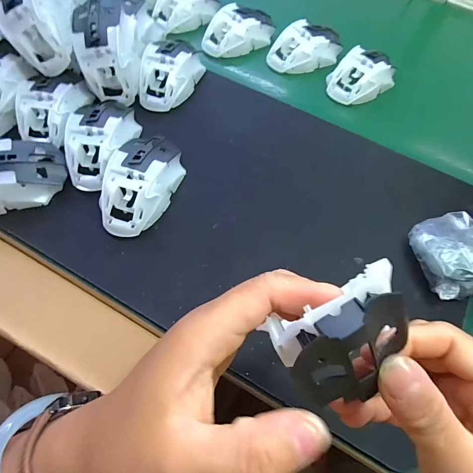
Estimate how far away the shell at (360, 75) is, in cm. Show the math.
Endpoints: (325, 77), (393, 77)
Physical span ≈ 8.9 cm
Span in the image = 393 − 325 = 68 px
Focal length ≈ 330 px
Depth = focal length × physical span / span in the image = 330 × 8.9 / 68 = 43.2 cm
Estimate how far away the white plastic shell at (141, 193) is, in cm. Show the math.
Endpoints: (138, 138), (138, 235)
Physical span ≈ 9.8 cm
Span in the image = 235 − 138 = 97 px
Depth = focal length × physical span / span in the image = 330 × 9.8 / 97 = 33.3 cm
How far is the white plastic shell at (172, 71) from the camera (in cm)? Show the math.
Endpoints: (169, 40), (169, 111)
Physical span ≈ 8.7 cm
Span in the image = 111 − 40 = 71 px
Depth = focal length × physical span / span in the image = 330 × 8.7 / 71 = 40.4 cm
